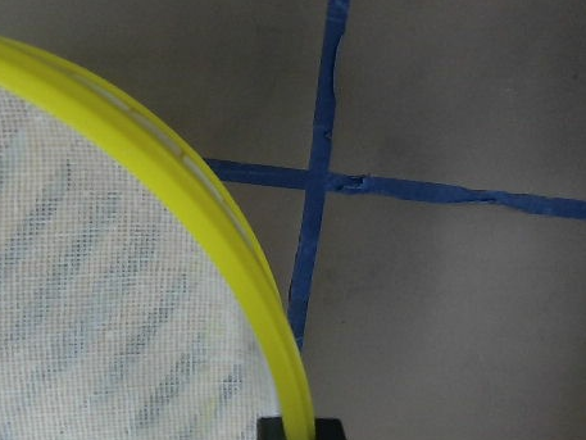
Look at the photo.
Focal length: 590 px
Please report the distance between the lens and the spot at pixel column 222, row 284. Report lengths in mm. 154 mm
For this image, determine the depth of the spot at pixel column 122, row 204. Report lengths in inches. 5.9 in
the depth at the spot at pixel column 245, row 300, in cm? 12.2 cm
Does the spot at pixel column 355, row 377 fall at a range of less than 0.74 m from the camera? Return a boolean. true
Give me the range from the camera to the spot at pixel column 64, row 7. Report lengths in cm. 26.2 cm
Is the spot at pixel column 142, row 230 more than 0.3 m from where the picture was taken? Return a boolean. false
